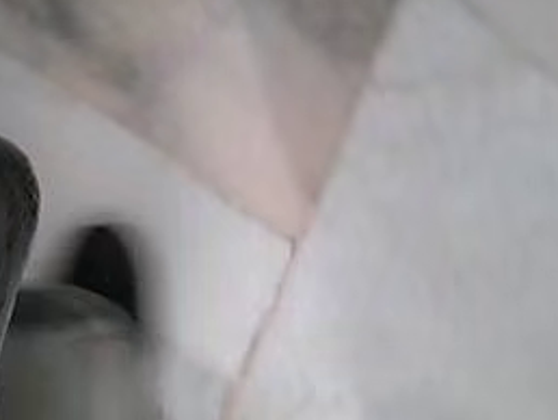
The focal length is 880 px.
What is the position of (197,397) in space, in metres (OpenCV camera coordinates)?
(-0.062, 0.137, 0.653)

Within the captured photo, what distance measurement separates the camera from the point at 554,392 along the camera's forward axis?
0.693 meters

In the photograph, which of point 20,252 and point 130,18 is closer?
point 20,252

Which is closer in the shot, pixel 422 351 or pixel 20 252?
pixel 20 252

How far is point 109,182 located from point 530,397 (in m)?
0.354

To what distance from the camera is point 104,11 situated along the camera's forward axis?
0.618 meters

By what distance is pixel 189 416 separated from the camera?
65.4cm

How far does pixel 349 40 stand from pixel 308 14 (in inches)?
1.41

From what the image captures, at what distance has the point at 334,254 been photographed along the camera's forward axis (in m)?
0.658

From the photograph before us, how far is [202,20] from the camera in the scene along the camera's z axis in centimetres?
62.9

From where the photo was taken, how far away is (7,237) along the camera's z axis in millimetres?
92

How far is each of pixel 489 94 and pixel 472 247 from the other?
0.377 ft

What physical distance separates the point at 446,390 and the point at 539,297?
0.322 ft

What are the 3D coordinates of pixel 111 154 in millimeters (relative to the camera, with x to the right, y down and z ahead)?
(-124, -40, 628)

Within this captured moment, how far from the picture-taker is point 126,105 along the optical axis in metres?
0.626

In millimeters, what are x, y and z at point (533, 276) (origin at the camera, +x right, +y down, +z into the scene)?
(187, 48, 681)

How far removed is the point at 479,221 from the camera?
671mm

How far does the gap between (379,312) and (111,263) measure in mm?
202

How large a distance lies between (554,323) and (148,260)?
0.308 metres

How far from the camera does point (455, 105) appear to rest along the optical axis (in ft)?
2.166
